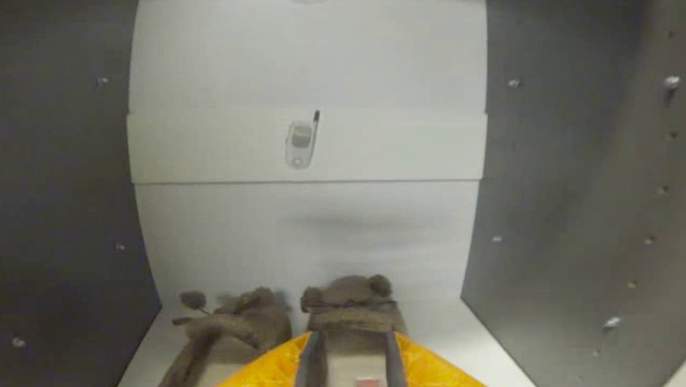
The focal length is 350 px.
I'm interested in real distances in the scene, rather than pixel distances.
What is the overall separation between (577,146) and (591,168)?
0.071ft

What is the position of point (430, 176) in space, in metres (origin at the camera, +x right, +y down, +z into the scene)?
(0.084, -0.019, 0.330)

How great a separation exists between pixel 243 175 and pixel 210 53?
13.3 centimetres

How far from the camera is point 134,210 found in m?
0.299

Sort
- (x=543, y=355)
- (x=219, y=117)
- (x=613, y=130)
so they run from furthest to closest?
(x=219, y=117), (x=543, y=355), (x=613, y=130)

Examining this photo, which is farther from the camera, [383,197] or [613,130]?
[383,197]

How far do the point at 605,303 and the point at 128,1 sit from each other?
0.462 meters

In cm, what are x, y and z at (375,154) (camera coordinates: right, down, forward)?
(2.9, -4.0, 31.8)

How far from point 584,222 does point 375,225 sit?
196 millimetres

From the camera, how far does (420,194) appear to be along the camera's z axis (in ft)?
1.098

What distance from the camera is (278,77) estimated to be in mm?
292

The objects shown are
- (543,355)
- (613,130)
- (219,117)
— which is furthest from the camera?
(219,117)

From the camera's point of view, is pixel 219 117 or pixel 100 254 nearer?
pixel 100 254

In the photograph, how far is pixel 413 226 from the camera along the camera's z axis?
1.129 feet

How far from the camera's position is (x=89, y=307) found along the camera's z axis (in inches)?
7.74

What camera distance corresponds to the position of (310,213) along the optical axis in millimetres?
327

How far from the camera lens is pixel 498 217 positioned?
306 mm

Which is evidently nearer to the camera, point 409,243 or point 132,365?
point 132,365

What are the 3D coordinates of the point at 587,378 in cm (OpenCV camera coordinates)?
(16.3, 14.5, 16.2)

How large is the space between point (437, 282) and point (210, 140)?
28.8 cm

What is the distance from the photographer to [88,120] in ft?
0.692

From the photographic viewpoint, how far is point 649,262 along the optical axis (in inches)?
5.18

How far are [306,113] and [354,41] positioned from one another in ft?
0.289
